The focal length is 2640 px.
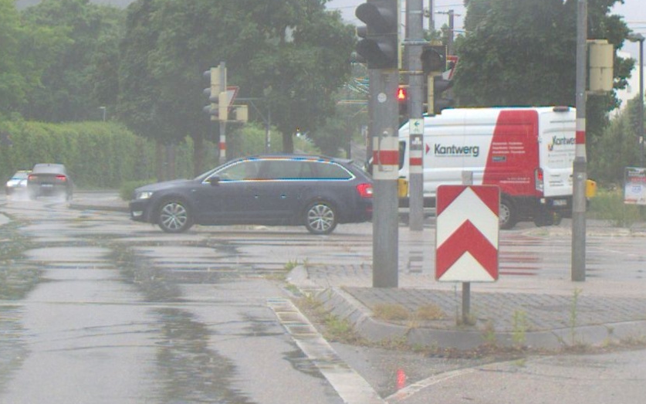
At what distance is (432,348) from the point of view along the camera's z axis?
20254 mm

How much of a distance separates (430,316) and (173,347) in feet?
7.19

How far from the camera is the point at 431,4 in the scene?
68.3 feet

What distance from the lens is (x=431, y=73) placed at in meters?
20.8

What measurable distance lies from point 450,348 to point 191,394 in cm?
208

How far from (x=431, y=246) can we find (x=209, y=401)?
212 centimetres

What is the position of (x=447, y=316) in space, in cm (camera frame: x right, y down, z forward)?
(100, 91, 2130)

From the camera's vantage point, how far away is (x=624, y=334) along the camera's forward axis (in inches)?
833

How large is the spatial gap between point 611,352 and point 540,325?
642mm

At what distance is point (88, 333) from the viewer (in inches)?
817

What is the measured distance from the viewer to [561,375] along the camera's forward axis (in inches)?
723

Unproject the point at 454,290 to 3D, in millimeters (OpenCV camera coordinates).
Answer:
(1026, 682, 20813)

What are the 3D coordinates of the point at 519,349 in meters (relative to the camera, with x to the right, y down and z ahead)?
(1.51, 1.13, 20.52)

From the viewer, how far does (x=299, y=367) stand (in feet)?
60.9

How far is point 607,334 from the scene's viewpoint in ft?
68.7

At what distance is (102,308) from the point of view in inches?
948
